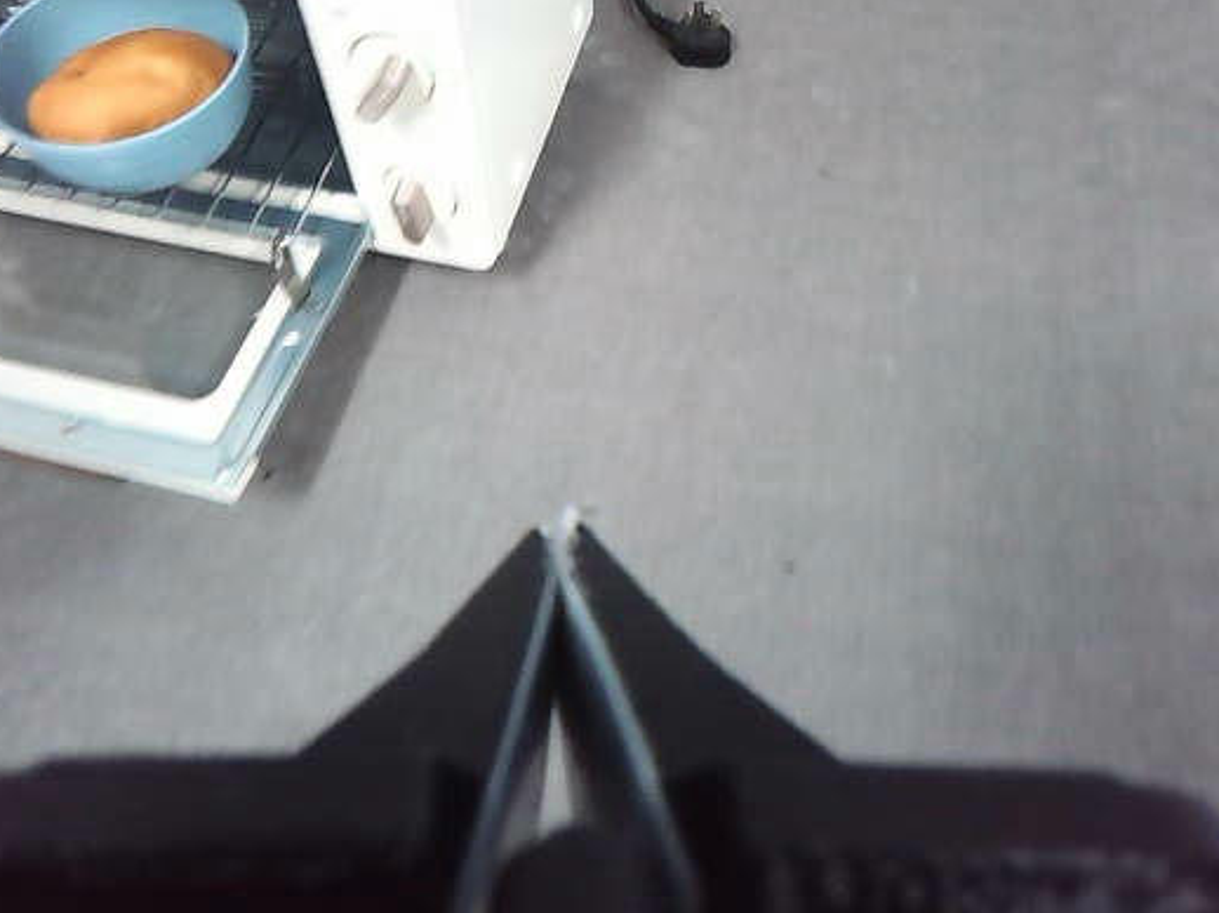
Question: If you measured the rounded orange-brown potato with a tape, what would you get along its longest side? I need it in cm.
Answer: 9 centimetres.

Question: Report the depth value at the rounded orange-brown potato. I need it in cm.
Answer: 46 centimetres.

Question: Let me know the depth of the blue bowl. I need it in cm.
Answer: 50 centimetres.

